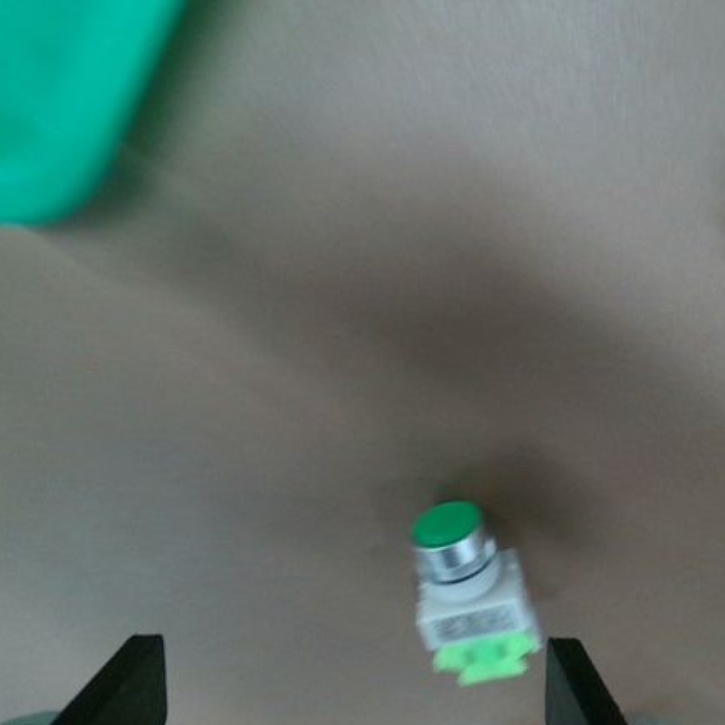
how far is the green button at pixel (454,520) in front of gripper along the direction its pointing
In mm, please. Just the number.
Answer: 61
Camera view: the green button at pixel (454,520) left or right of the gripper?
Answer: right
